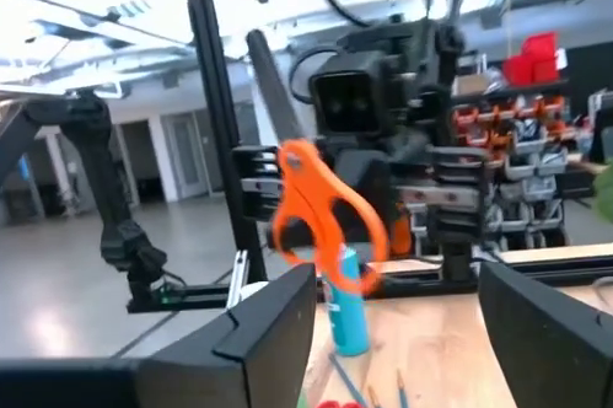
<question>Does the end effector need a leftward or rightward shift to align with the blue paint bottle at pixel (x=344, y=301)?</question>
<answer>left</answer>
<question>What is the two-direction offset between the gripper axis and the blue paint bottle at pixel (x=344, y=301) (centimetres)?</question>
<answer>2.8 to the left and 23.3 down</answer>
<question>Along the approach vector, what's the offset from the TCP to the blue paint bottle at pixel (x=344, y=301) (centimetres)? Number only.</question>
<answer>33.7</answer>
